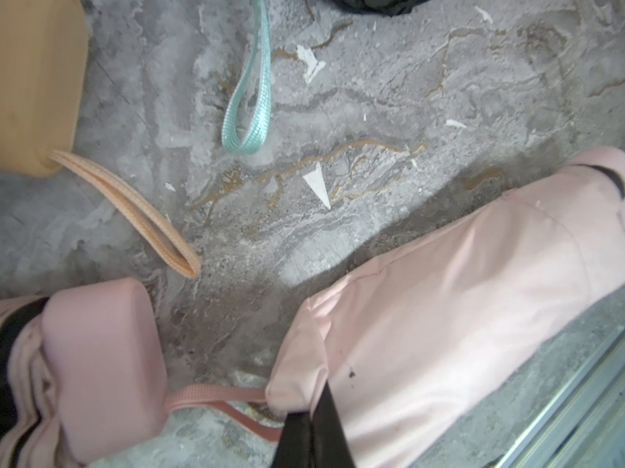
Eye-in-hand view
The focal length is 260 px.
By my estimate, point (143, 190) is 4 in from the camera.
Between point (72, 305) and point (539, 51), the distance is 10 in.
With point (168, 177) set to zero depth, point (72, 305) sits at -1 in.
